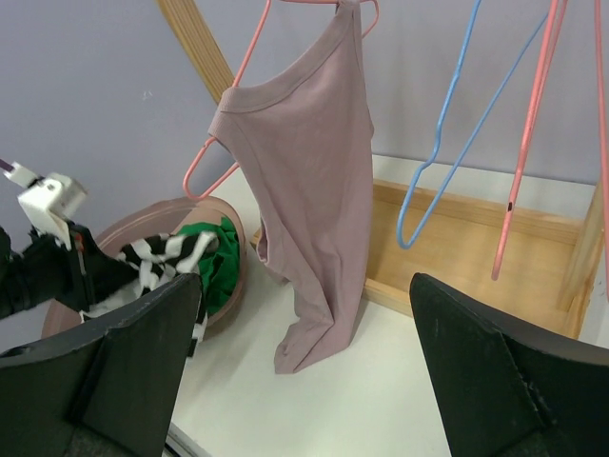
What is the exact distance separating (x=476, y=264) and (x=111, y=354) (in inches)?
25.25

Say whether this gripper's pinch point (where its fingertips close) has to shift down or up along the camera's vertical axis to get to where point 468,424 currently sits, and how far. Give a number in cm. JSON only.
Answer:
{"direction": "down", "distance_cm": 3.1}

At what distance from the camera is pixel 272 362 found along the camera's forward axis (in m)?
0.639

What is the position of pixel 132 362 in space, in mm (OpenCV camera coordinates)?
(-44, 32, 92)

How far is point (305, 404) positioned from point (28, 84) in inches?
29.48

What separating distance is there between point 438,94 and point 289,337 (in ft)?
1.704

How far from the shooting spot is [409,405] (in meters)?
0.530

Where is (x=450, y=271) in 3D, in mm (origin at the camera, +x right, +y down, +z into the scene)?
(244, 67, 638)

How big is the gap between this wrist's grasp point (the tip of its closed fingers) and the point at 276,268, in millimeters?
340

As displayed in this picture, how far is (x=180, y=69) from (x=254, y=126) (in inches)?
25.68

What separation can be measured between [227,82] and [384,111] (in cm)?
35.8

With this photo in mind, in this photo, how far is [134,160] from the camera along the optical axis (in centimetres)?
87.4

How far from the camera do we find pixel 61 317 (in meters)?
0.742

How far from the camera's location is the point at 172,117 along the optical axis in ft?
3.044

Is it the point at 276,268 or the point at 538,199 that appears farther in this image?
the point at 538,199

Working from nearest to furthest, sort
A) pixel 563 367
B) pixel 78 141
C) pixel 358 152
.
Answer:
pixel 563 367, pixel 358 152, pixel 78 141

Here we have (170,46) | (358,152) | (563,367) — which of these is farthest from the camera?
(170,46)

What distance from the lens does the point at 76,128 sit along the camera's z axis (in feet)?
2.486

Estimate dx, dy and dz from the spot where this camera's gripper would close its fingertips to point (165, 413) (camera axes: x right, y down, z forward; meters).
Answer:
(-0.042, 0.036, -0.036)

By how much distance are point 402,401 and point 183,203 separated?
1.976 ft

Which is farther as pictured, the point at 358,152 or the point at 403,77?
the point at 403,77

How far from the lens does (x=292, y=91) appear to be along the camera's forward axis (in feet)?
1.400

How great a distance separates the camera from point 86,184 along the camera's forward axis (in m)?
0.800

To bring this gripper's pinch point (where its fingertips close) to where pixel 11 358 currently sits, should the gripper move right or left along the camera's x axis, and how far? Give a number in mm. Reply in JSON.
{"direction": "left", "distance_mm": 53}

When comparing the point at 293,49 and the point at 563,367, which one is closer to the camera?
the point at 563,367

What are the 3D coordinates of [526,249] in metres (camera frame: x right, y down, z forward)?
(0.366, 0.029, 0.619)

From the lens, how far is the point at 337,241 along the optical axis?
59.7cm
